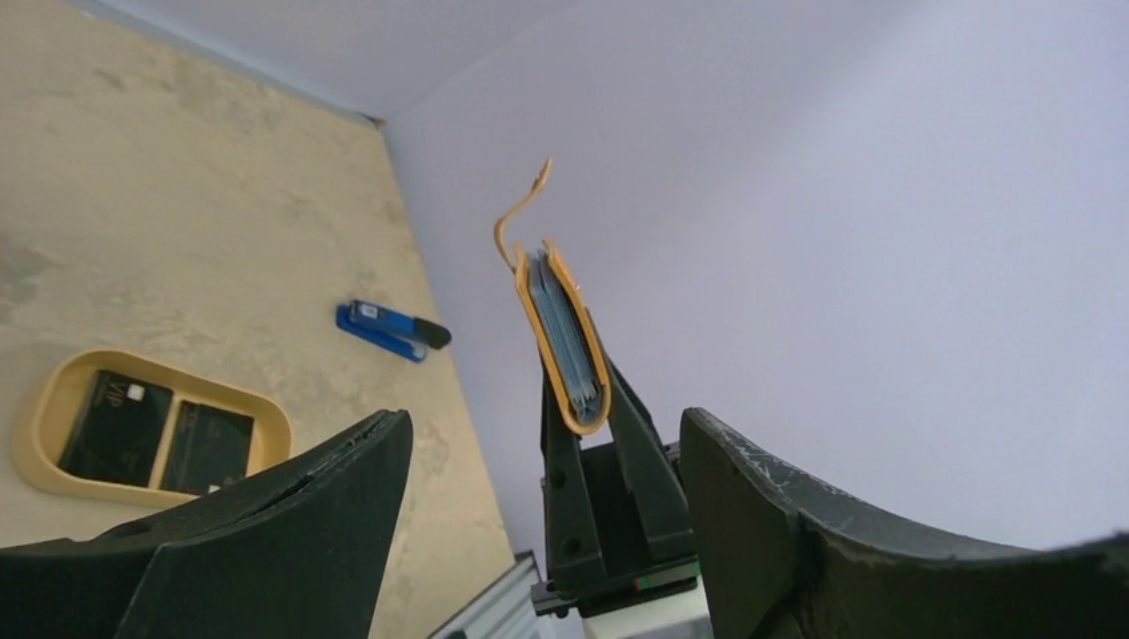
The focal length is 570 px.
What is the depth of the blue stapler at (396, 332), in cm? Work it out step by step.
Real size ≈ 14.3 cm
Edge pixels: (335, 312), (442, 348)
Size in the image = √((442 − 335)² + (348 − 312)²) = 113 px
Depth = focal length × real size ÷ size in the image = 570 × 14.3 ÷ 113 = 72.1 cm
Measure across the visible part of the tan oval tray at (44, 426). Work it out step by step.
Real size ≈ 10.9 cm
Edge pixels: (143, 505), (163, 364)
Size in the image = √((163 − 143)² + (505 − 364)²) = 142 px
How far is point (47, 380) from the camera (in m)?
0.390
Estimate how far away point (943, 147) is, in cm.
66.5
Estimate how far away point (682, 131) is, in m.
0.767
